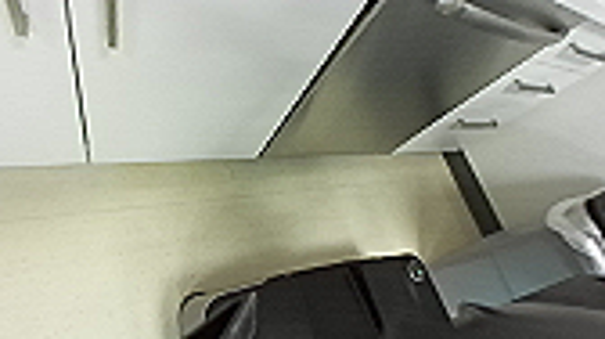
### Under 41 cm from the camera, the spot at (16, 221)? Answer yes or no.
No

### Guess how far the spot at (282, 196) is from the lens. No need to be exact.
118 cm

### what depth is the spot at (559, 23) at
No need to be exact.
79 cm

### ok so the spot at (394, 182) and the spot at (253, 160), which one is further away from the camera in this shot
The spot at (394, 182)

